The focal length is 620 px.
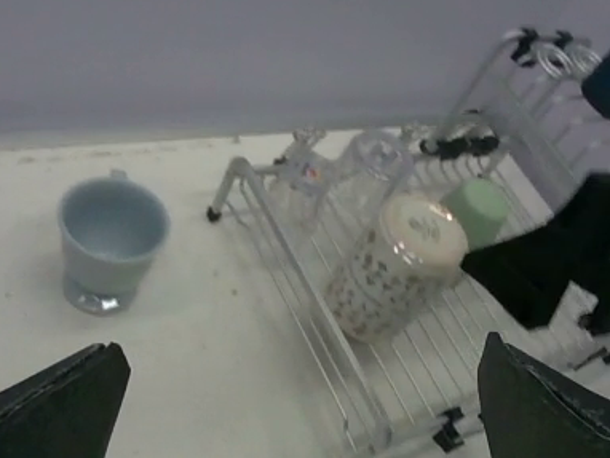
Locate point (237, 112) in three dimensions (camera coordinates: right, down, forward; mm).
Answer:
(-83, -142, 788)

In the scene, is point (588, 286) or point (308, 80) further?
point (308, 80)

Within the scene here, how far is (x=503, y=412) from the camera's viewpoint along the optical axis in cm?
12.5

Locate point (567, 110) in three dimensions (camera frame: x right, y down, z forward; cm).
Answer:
(39.7, -17.8, 94.1)

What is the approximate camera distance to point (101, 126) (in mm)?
705

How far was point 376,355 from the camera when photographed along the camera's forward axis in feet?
2.037

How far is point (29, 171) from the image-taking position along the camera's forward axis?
616 mm

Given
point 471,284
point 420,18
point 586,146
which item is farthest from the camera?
point 586,146

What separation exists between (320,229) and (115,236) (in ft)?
0.802

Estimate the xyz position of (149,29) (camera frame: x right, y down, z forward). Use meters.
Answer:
(-0.153, -0.196, 0.639)

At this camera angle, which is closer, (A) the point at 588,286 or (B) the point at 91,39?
(A) the point at 588,286

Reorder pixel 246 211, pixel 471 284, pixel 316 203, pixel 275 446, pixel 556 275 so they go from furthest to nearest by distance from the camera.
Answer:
pixel 471 284 → pixel 246 211 → pixel 316 203 → pixel 275 446 → pixel 556 275

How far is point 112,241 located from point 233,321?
13.3 cm

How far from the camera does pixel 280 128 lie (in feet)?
2.751

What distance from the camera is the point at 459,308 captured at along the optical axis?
710 millimetres

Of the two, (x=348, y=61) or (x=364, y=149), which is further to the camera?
(x=348, y=61)

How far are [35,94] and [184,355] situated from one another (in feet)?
1.006

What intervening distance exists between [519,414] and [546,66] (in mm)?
572

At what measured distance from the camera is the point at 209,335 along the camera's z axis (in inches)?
22.47

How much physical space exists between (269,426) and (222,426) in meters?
0.041

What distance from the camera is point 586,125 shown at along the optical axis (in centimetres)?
91.7

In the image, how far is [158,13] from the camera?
2.070 feet

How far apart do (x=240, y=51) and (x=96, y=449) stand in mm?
632
